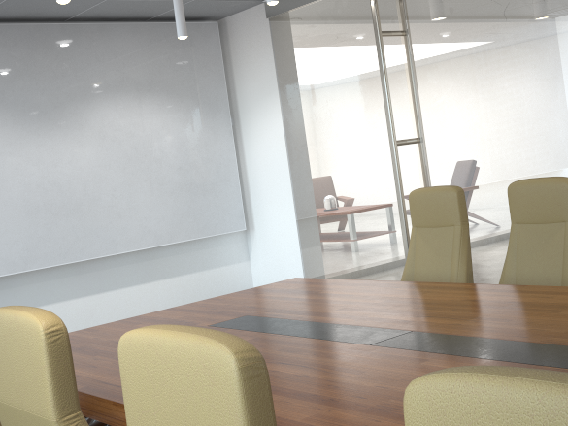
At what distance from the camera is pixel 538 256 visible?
16.5ft

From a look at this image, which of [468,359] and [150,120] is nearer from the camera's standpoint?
[468,359]

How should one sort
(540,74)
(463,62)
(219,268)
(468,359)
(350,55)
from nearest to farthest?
(468,359) < (540,74) < (463,62) < (350,55) < (219,268)

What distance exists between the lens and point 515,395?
1014 mm

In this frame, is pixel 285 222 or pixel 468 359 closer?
pixel 468 359

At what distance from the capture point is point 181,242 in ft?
31.4

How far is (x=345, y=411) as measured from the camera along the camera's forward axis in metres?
2.73

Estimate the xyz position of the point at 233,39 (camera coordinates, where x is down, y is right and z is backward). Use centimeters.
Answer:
(-205, -59, -1004)

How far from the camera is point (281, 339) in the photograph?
3.97 metres

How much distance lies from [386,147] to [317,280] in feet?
9.73

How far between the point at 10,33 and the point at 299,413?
6.73 metres

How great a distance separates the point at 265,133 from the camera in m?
9.82

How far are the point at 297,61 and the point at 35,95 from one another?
2757mm

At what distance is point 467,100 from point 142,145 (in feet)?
11.9

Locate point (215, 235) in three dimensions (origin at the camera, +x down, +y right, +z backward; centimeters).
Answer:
(25, -79, -985)

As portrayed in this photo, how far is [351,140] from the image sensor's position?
8.70 m

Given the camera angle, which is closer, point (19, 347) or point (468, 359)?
point (19, 347)

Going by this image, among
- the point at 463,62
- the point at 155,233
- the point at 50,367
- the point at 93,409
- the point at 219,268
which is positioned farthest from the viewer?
the point at 219,268

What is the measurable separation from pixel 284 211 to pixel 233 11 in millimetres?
2370

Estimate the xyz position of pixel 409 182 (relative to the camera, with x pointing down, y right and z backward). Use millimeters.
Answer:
(-287, 1182, -8183)

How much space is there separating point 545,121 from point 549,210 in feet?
7.17

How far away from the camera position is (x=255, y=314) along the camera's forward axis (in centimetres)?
470

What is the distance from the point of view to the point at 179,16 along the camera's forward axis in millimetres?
5750
